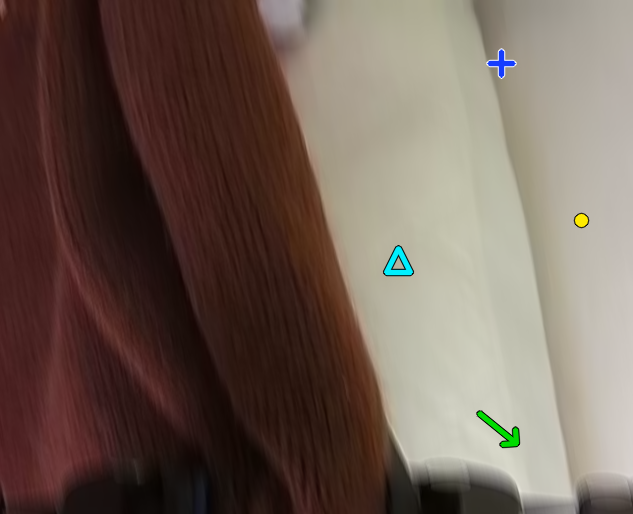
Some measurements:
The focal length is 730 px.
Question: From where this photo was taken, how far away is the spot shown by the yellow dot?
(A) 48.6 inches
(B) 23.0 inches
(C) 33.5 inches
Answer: C

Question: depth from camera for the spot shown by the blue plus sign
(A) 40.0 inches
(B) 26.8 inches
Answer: A

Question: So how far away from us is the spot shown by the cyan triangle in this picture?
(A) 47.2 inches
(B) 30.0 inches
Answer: B

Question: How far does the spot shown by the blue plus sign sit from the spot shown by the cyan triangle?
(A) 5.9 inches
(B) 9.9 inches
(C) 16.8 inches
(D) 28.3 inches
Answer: C

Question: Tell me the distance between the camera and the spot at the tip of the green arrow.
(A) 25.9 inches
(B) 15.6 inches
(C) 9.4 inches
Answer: A

